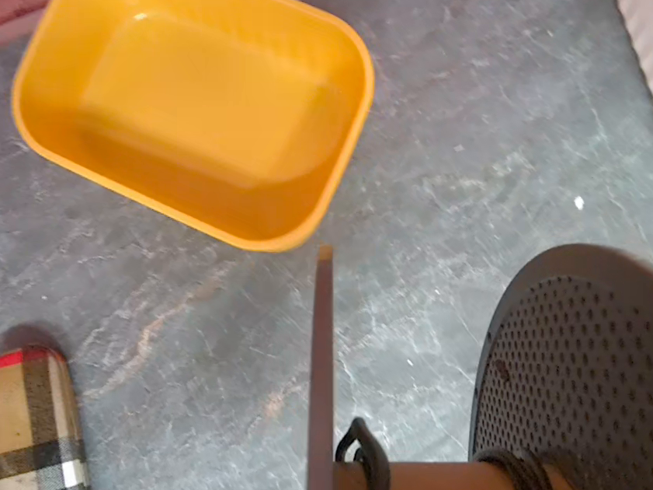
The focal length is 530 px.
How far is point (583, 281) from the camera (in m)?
0.13
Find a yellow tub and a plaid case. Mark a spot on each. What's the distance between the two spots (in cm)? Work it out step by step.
Yellow tub: pixel (194, 90), depth ≈ 43.1 cm
Plaid case: pixel (28, 404), depth ≈ 38.1 cm
Offset in the image plane ≈ 25.6 cm
Depth offset = 43.1 - 38.1 = 5.0 cm
Distance = sqrt(offset in the image plane^2 + depth offset^2) = sqrt(25.6^2 + 5.0^2) = 26.1 cm
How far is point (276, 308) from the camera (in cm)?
40.8
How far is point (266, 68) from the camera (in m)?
0.43
